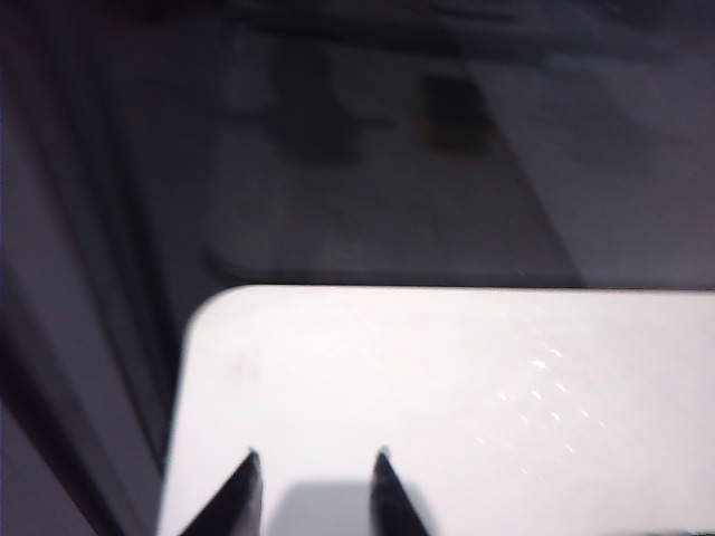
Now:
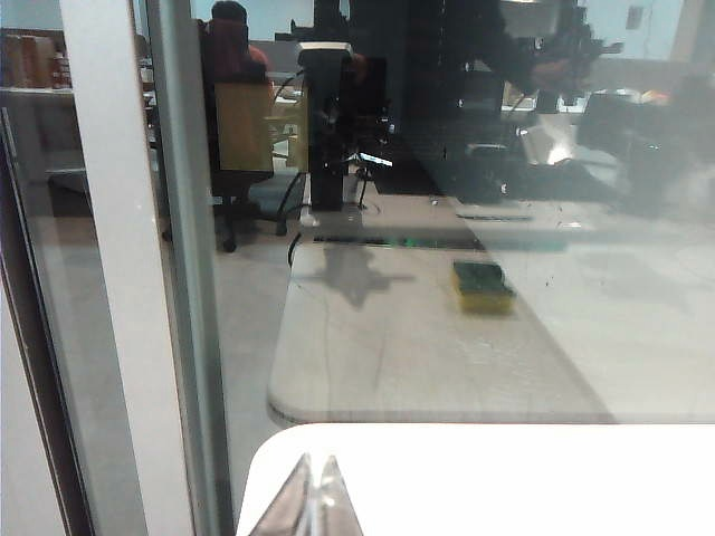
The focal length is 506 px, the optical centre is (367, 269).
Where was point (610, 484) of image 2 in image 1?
[573, 359]
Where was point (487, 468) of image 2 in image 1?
[449, 341]
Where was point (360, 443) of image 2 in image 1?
[312, 311]
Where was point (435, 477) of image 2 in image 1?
[393, 351]
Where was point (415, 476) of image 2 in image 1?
[371, 350]
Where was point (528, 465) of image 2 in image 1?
[492, 337]
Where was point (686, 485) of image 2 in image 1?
[649, 361]
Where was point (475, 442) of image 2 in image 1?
[438, 311]
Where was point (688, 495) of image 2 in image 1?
[650, 373]
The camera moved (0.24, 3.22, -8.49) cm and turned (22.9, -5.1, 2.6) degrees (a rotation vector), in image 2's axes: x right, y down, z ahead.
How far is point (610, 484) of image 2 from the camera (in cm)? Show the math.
In image 1: (573, 359)
Lens distortion: small
With the camera's turn undone = (573, 359) rotated by (-22.9, 5.1, -2.6) degrees = (680, 594)
Shift in y = 594 - 484 = 110 px
Pixels from centre = 594 - 269 = 325 px
Depth = (focal length × move down - pixels from centre × move ahead) / shift = (506 × 3.22 - 325 × (-8.49)) / 110 = (1629.32 - (-2759.25)) / 110 = 4388.57 / 110 = 39.9 cm
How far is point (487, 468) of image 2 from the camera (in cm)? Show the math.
In image 1: (449, 341)
Lens distortion: small
With the camera's turn undone = (449, 341) rotated by (-22.9, 5.1, -2.6) degrees = (522, 571)
Shift in y = 571 - 468 = 103 px
Pixels from centre = 571 - 269 = 302 px
Depth = (focal length × move down - pixels from centre × move ahead) / shift = (506 × 3.22 - 302 × (-8.49)) / 103 = (1629.32 - (-2563.98)) / 103 = 4193.3 / 103 = 40.7 cm
